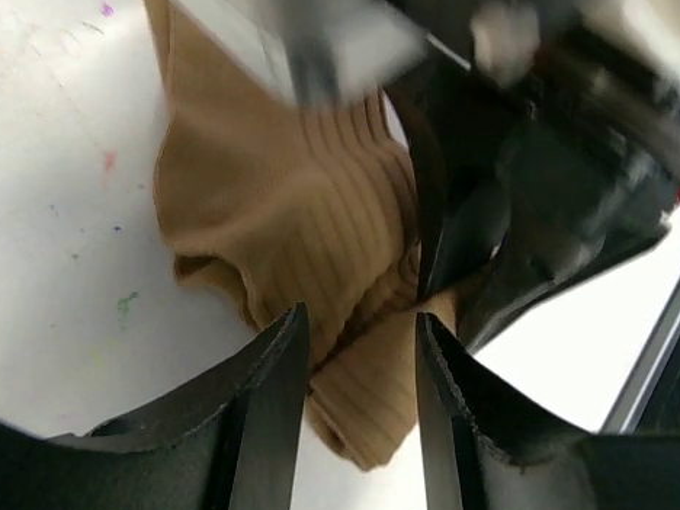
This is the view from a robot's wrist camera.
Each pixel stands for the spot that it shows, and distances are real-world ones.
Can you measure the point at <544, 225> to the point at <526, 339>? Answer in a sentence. As the crow flies, the point at <544, 225> to the point at <526, 339> is 16.7 cm.
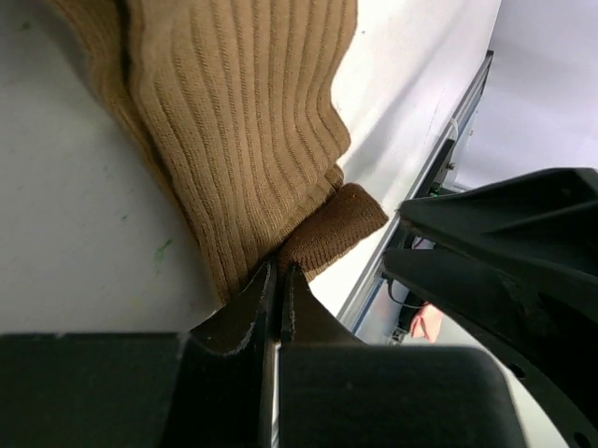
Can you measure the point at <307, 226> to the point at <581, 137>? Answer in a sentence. As the crow flies, the point at <307, 226> to the point at <581, 137> is 62.3 cm.
